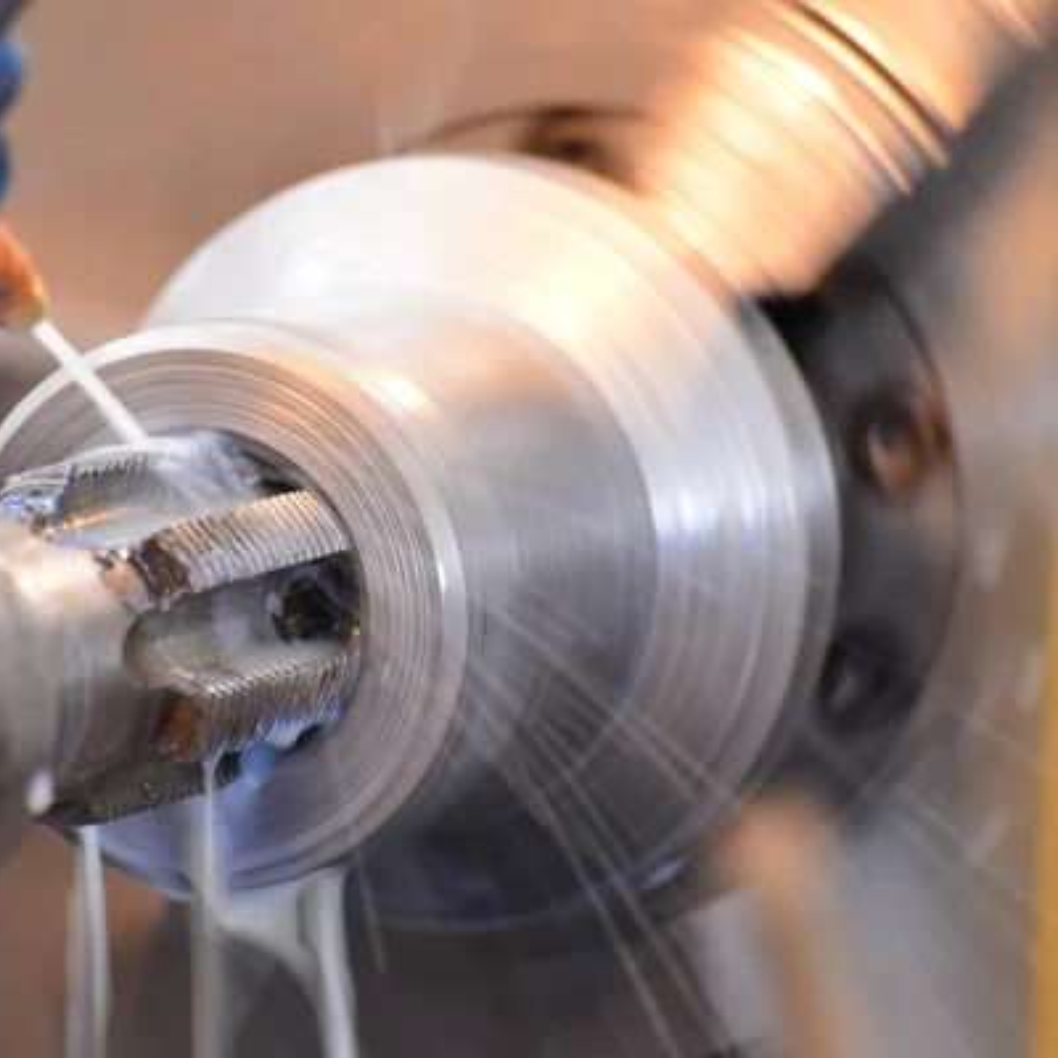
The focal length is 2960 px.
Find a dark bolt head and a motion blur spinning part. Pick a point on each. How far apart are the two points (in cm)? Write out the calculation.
Dark bolt head: at (897, 443), depth ≈ 47.4 cm
Motion blur spinning part: at (501, 525), depth ≈ 43.6 cm
Offset in the image plane ≈ 6.8 cm
Depth offset = 47.4 − 43.6 = 3.8 cm
Distance = √(offset in the image plane² + depth offset²) = √(6.8² + 3.8²) = 7.8 cm
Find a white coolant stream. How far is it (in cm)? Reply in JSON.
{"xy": [88, 382], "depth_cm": 43.9}
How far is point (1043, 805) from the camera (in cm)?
46.0
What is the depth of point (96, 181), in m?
0.518
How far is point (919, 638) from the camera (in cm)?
47.3
